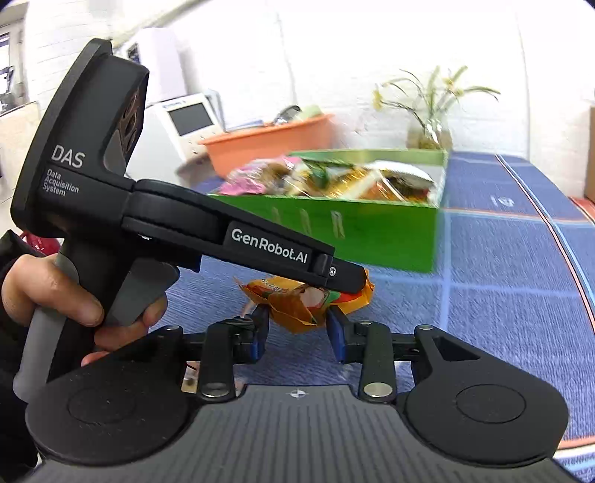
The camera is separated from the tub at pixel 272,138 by 0.560 meters.
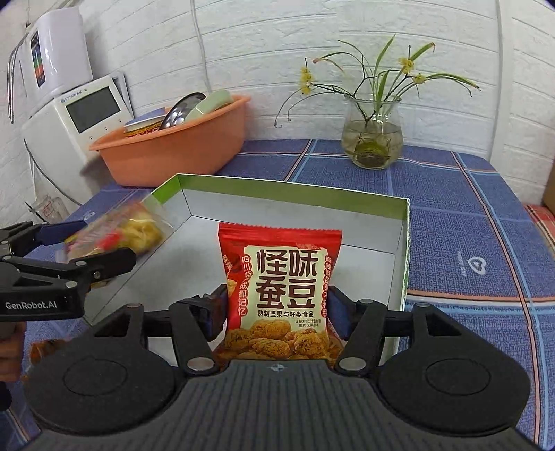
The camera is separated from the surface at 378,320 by 0.078 meters.
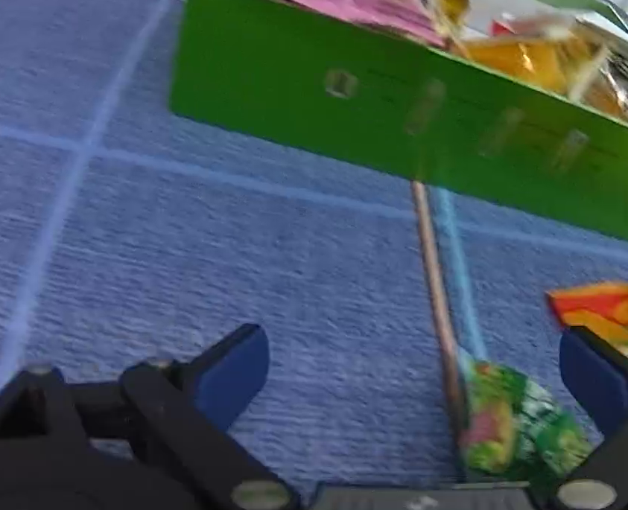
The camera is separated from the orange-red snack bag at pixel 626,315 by 0.229 meters.
